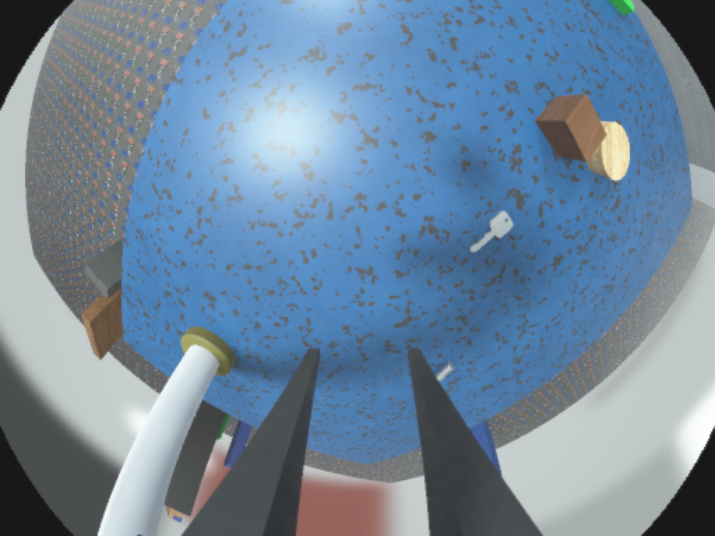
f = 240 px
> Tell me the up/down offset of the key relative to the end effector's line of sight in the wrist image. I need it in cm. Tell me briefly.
Jog 2.9 cm up.
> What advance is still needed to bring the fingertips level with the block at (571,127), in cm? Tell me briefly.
Roughly 7.1 cm ahead of the tips.
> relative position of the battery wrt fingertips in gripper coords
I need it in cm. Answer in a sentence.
The battery is 10.9 cm to the right, 16.2 cm down and 14.0 cm forward.
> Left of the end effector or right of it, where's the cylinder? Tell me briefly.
I'd say right.
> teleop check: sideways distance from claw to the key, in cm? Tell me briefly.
Around 12.6 cm to the right.
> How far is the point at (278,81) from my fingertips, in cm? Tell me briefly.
I estimate 20.6 cm.
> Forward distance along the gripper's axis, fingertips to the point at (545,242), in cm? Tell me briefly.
Around 12.7 cm to go.
